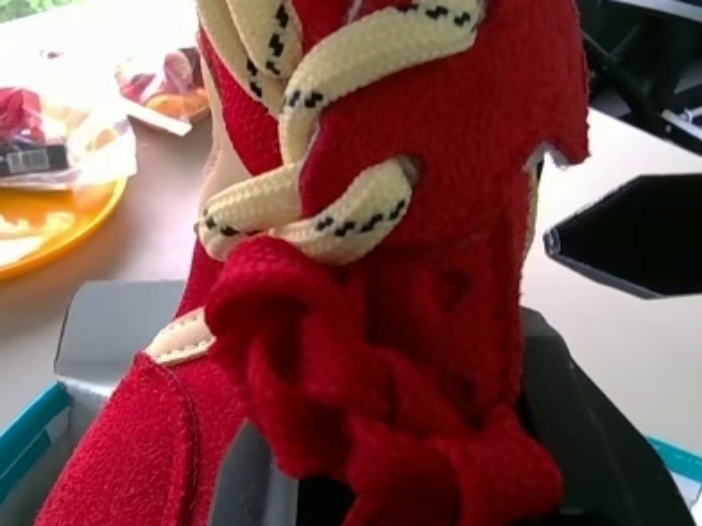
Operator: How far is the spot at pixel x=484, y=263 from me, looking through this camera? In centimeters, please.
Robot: 6.5 centimeters
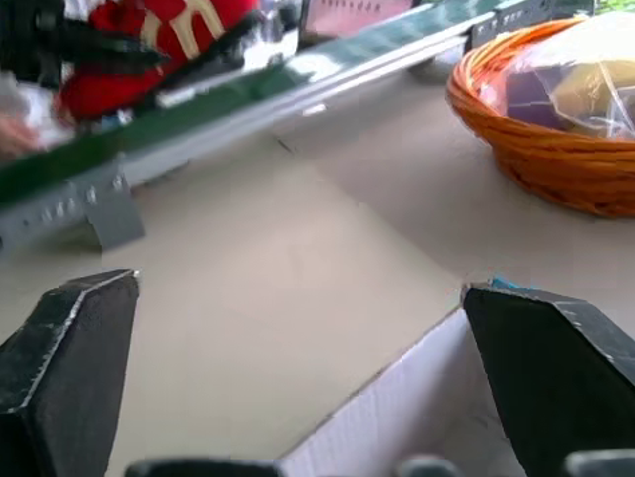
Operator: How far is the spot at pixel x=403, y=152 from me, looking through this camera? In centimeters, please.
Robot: 50.3 centimeters
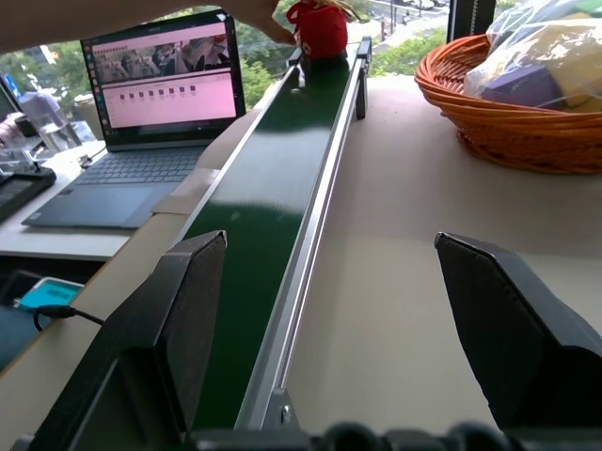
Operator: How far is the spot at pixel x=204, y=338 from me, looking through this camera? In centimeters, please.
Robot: 8.2 centimeters
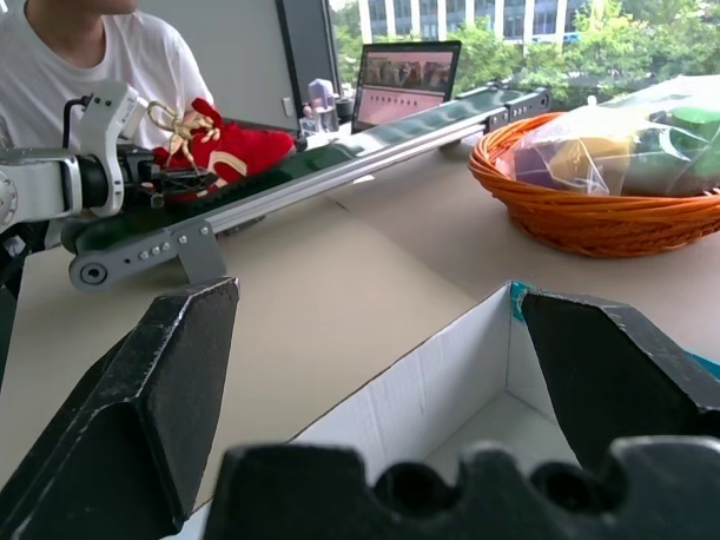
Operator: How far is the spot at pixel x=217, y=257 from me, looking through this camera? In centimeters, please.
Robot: 47.2 centimeters
